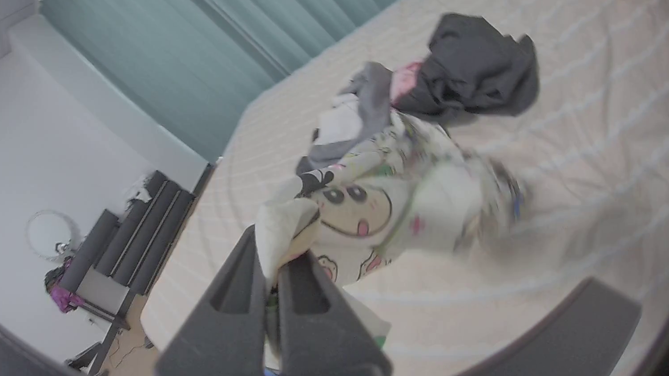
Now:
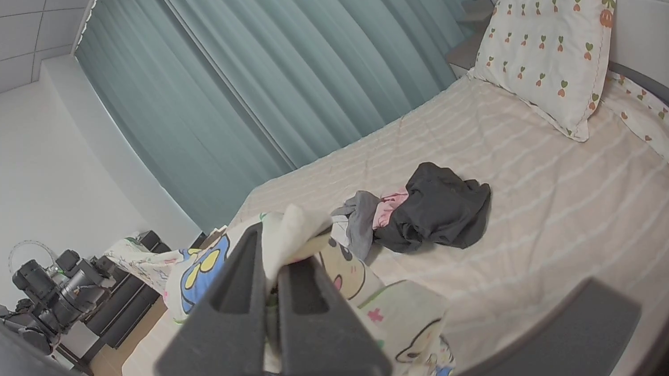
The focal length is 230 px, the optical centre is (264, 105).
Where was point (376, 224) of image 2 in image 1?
[395, 94]
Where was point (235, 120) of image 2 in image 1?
[217, 34]
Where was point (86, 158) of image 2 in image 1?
[76, 114]
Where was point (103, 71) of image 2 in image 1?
[73, 21]
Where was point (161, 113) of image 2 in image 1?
[140, 46]
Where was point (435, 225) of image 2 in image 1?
[479, 77]
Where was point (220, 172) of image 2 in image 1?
[213, 96]
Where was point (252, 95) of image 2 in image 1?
[232, 1]
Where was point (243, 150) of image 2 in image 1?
[232, 66]
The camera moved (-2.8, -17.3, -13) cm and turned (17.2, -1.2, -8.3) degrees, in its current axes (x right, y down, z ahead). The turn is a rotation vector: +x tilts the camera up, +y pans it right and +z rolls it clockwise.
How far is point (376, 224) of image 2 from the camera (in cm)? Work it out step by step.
Same point in image 1: (395, 94)
Lens distortion: too large to triangulate
Depth ≈ 54.9 cm
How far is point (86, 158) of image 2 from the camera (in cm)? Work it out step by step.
Same point in image 1: (76, 114)
Lens distortion: too large to triangulate
Depth ≈ 217.2 cm
